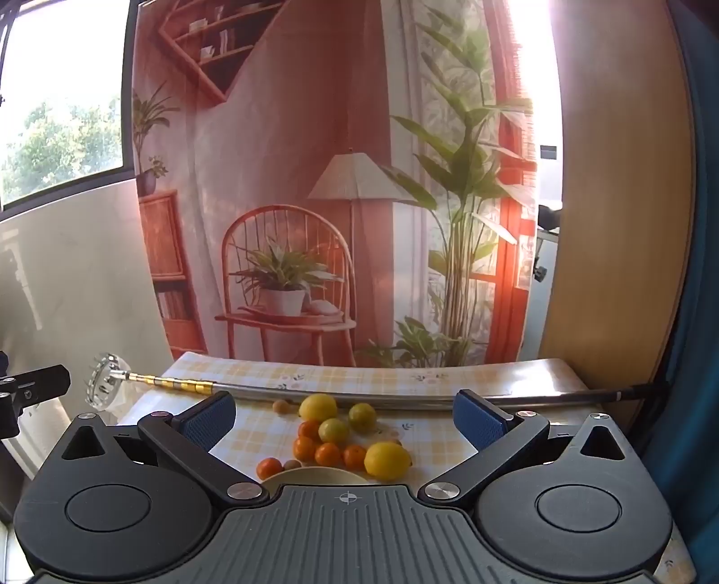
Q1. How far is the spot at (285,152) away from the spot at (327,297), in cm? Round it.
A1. approximately 43 cm

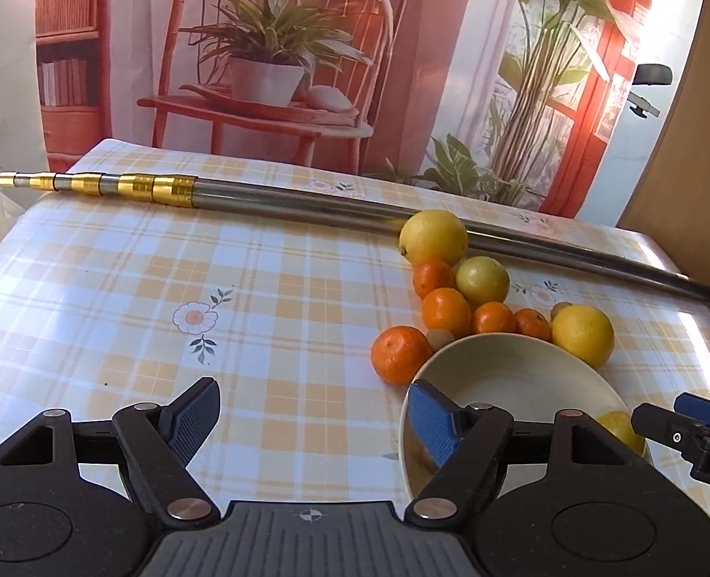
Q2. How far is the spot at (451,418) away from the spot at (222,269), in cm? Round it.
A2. approximately 25 cm

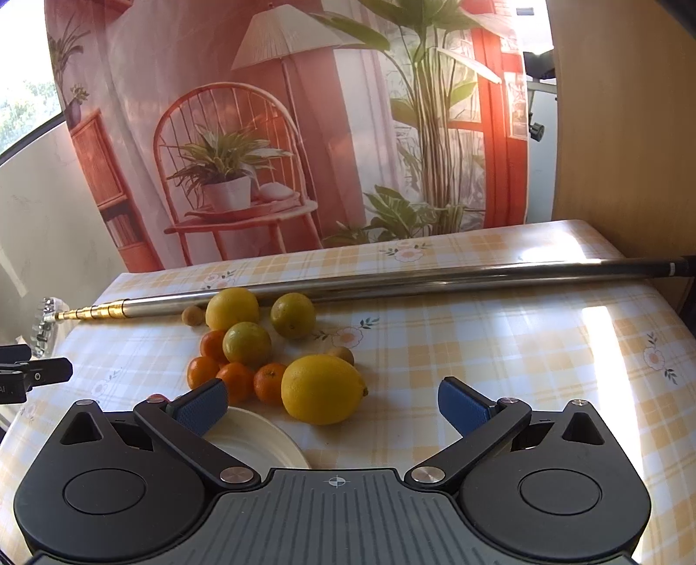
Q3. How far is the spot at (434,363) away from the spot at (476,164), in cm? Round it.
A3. approximately 52 cm

